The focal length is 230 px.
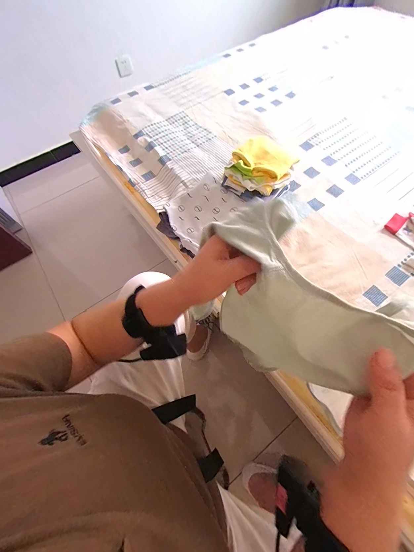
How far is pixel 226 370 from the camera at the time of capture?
4.162ft

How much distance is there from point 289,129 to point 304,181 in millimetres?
242

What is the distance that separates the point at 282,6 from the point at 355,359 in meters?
2.381

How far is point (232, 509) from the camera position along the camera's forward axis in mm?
402

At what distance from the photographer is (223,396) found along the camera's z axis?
1263 mm

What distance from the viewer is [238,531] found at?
37.8cm

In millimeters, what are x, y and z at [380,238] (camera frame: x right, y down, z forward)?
(403, -88, 538)

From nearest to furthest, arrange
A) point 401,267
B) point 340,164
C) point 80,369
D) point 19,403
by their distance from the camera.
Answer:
point 19,403 → point 80,369 → point 401,267 → point 340,164

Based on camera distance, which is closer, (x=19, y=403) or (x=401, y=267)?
(x=19, y=403)

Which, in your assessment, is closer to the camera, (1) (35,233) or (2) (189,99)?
(2) (189,99)

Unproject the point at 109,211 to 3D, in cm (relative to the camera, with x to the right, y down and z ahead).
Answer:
(-59.6, -39.3, 141.3)

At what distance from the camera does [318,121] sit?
2.403ft

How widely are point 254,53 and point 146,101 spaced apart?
54.9 cm

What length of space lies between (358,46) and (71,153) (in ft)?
5.514

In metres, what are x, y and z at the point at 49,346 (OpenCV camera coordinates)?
(-0.192, 0.086, 0.282)

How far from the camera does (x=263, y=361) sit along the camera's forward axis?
1.463ft

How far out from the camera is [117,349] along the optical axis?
353 mm

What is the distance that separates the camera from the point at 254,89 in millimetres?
861

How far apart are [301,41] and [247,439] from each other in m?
1.907

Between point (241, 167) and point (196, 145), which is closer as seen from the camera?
point (241, 167)

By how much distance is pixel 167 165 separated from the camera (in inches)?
27.62

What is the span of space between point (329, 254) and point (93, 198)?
1410 mm

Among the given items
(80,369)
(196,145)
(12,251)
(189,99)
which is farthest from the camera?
(12,251)
